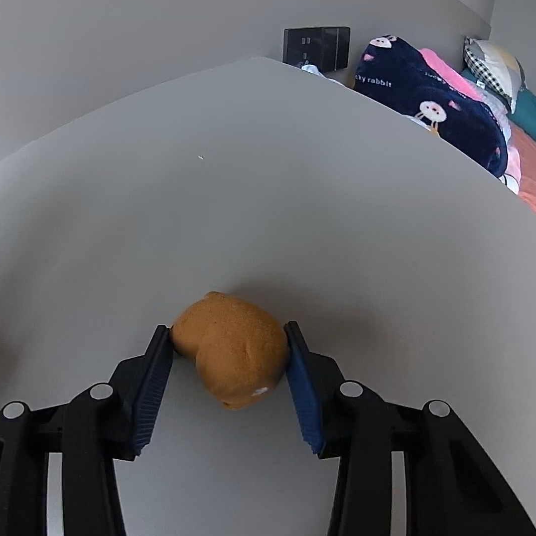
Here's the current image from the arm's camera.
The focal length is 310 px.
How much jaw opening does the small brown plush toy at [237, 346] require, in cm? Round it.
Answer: 3
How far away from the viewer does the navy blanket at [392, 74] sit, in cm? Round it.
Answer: 38
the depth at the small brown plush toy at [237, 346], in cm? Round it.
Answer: 9
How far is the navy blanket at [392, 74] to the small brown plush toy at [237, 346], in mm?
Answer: 510
